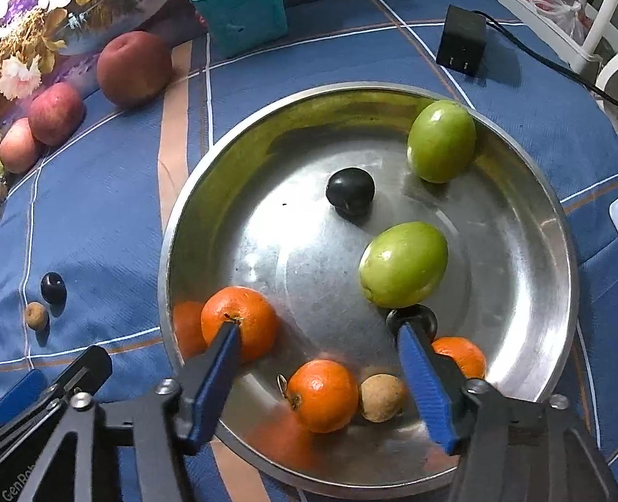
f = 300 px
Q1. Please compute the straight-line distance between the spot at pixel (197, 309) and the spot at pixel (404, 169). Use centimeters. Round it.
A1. Roughly 15 centimeters.

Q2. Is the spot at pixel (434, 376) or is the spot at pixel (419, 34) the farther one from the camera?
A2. The spot at pixel (419, 34), by depth.

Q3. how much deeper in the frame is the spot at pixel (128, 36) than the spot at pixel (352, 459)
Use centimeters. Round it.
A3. That's about 7 centimeters.

